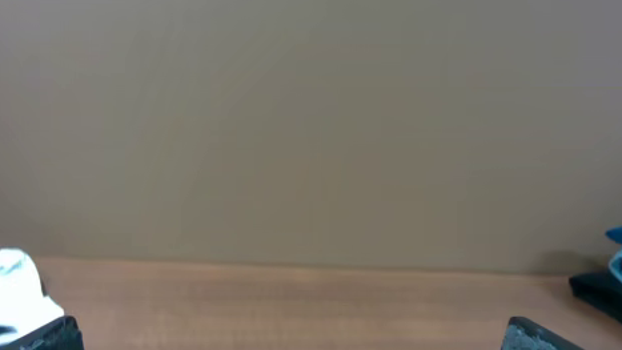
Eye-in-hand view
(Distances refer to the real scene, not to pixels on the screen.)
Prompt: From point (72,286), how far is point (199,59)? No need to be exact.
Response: 33 cm

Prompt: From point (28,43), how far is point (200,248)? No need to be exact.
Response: 34 cm

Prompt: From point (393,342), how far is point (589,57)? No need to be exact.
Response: 47 cm

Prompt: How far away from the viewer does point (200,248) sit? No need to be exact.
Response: 63 cm

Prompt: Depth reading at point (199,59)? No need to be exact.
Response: 54 cm

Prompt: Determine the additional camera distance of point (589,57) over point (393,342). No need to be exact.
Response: 12 cm

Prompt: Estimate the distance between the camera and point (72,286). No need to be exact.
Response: 53 cm

